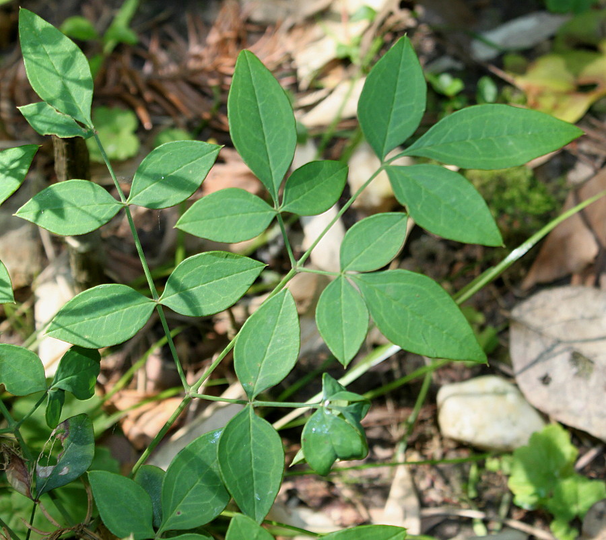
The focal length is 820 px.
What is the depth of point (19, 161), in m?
0.205
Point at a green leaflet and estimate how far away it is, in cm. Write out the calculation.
Location: (493, 137)
Endpoints: (407, 149), (580, 130)
Apparent span = √((580 − 407)² + (149 − 130)²) = 174 px
Physical span ≈ 4.5 cm
Distance from the camera = focal length × physical span ÷ apparent span = 820 × 4.5 ÷ 174 = 21.2 cm
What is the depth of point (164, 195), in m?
0.209
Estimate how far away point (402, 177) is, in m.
0.216
